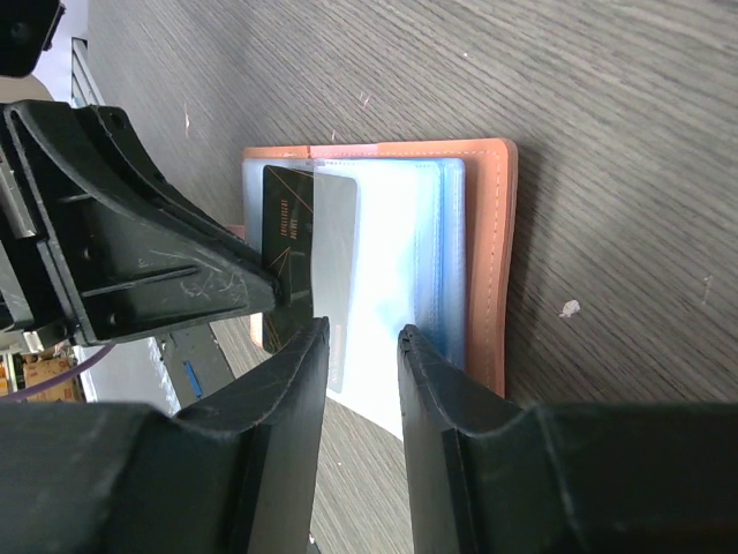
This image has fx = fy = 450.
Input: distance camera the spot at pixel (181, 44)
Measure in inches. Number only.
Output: 11.5
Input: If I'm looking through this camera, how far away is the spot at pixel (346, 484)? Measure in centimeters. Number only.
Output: 20.2
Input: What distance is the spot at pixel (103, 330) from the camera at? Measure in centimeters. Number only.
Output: 18.9
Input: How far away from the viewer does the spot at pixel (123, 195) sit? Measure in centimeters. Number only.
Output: 17.5
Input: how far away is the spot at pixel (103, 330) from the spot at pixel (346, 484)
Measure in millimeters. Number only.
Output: 125
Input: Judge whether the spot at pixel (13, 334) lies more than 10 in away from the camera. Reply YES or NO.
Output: NO
